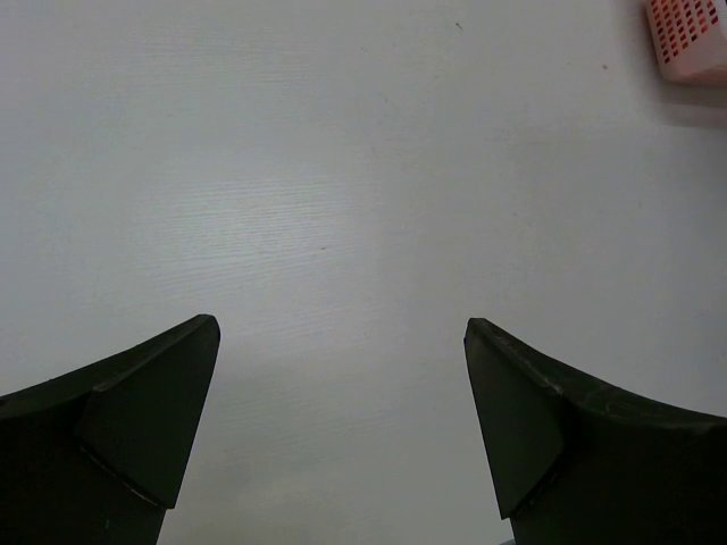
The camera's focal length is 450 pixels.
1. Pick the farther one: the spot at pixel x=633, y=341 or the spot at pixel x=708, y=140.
The spot at pixel x=708, y=140.
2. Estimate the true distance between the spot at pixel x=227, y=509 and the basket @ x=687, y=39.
About 70.7 cm.
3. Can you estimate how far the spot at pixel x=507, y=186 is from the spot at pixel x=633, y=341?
About 22.1 cm.
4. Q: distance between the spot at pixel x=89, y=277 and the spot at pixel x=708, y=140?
About 73.6 cm.
